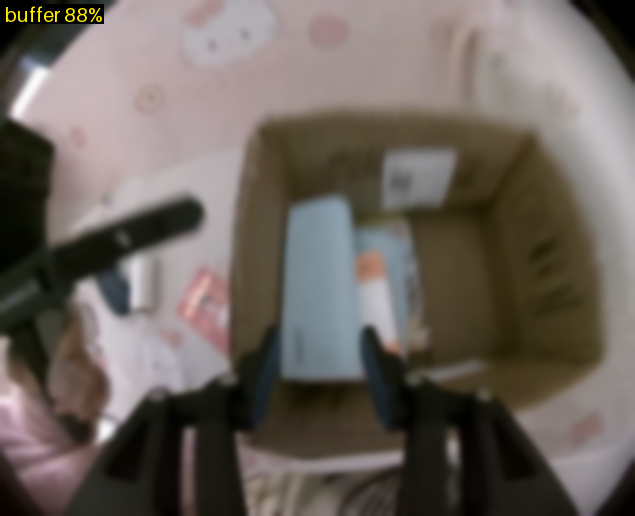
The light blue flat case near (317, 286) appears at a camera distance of 19cm.
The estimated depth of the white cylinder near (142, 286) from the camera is 34cm.
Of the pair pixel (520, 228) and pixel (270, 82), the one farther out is pixel (270, 82).
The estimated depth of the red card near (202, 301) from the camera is 34cm.
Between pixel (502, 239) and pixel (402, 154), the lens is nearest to pixel (402, 154).
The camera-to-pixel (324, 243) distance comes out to 20cm.
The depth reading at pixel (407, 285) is 29cm.
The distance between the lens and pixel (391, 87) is 32cm.
